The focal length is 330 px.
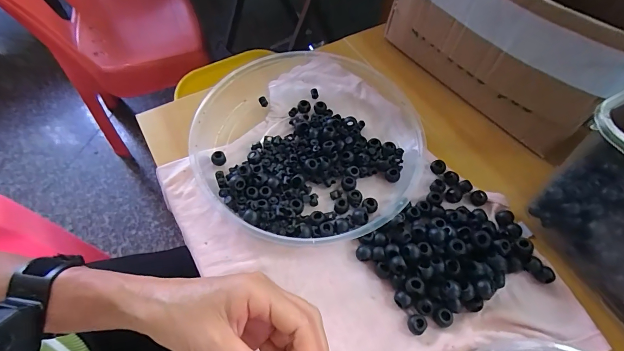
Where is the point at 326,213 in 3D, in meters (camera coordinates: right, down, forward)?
(0.014, 0.038, 0.327)

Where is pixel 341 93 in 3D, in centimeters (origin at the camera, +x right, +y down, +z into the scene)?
(3.7, -10.4, 42.0)

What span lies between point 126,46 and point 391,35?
787 mm

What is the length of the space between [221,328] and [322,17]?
123.7 cm

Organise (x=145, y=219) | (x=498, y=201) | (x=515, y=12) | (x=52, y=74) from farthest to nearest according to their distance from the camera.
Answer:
(x=52, y=74)
(x=145, y=219)
(x=498, y=201)
(x=515, y=12)

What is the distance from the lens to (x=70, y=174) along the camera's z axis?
36.74 inches

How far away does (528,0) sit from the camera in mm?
288

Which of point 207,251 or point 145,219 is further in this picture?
point 145,219

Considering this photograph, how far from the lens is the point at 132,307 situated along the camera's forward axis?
224mm

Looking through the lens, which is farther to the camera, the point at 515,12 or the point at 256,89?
the point at 256,89

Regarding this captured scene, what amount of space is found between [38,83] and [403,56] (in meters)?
1.210

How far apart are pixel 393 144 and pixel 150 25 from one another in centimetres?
82.2

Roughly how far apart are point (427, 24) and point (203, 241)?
35.0 centimetres

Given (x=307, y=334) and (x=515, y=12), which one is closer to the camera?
(x=307, y=334)

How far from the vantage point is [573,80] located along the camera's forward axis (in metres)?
0.312

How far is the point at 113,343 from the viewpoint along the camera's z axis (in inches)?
15.92

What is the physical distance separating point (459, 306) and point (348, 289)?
9.5 cm

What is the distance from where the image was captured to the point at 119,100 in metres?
1.031

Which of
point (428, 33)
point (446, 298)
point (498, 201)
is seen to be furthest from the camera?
point (428, 33)

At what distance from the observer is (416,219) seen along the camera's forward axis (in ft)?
1.065

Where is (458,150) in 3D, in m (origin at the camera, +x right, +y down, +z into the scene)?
(0.176, -0.030, 0.399)

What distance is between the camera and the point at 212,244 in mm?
316

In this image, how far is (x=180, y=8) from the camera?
0.885m
